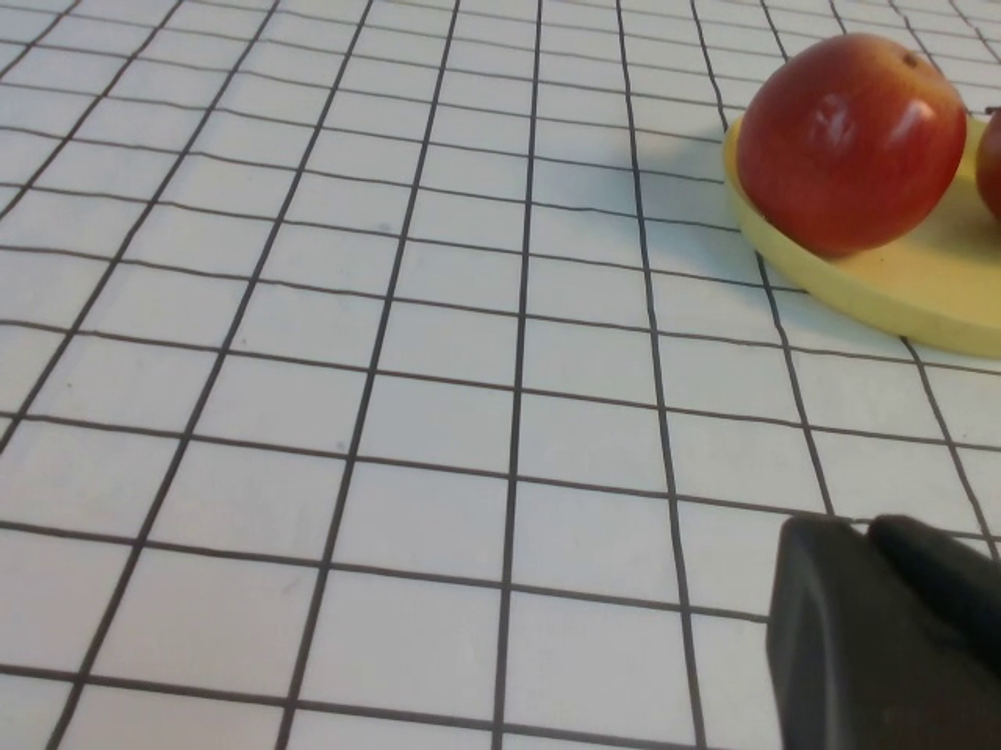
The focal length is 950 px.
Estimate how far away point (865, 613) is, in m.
0.088
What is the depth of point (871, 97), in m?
0.346
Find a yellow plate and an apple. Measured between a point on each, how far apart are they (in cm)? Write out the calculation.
Yellow plate: at (926, 288), depth ≈ 38.8 cm
Apple: at (853, 136), depth ≈ 34.9 cm
Gap across the image ≈ 6.8 cm
Depth gap = 38.8 − 34.9 = 3.9 cm
Total distance = √(gap across the image² + depth gap²) = √(6.8² + 3.9²) = 7.8 cm
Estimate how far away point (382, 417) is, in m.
0.296
